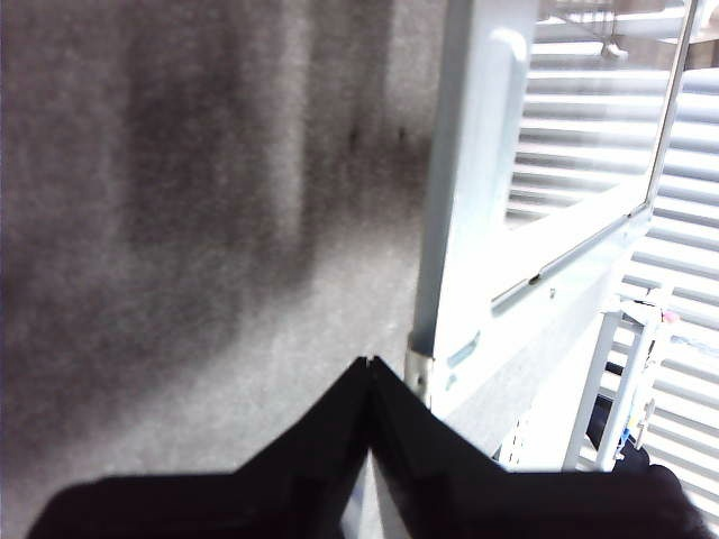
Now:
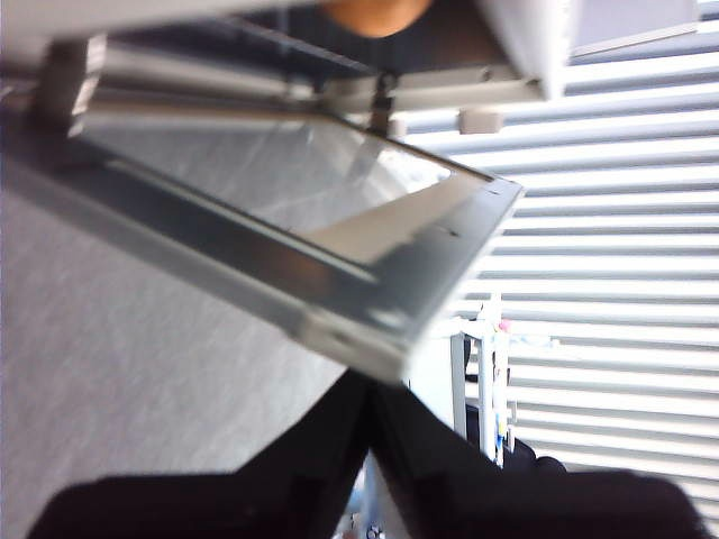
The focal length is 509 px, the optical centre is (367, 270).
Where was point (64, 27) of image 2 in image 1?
out of view
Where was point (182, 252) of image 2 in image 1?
moved
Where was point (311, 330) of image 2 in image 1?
moved
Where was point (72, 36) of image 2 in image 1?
out of view
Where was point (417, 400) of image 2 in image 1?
on the gripper
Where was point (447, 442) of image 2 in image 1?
on the gripper
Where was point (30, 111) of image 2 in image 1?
out of view
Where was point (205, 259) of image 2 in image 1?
moved
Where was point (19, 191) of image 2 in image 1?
out of view
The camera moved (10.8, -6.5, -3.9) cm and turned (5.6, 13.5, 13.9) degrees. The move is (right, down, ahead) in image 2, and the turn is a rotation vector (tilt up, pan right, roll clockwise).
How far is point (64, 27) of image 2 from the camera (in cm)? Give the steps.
Same point in image 1: out of view, so can't triangulate
Depth ≈ 14.1 cm
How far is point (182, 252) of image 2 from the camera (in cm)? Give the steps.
Same point in image 1: it moved, so can't triangulate
Depth ≈ 11.6 cm
